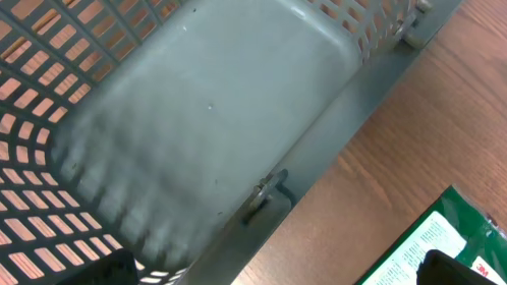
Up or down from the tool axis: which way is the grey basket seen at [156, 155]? You'd move down.
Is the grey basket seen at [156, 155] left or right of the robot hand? Hmm, left.
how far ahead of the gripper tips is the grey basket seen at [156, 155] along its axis Approx. 0.29 meters.
